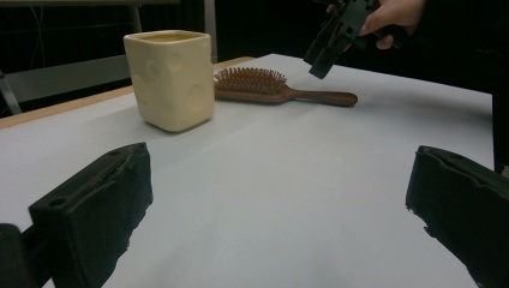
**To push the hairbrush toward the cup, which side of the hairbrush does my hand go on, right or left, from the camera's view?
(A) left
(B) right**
B

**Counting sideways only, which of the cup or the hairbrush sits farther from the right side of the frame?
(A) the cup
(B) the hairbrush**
A

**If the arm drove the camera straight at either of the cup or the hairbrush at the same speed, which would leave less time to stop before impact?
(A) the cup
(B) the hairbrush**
A

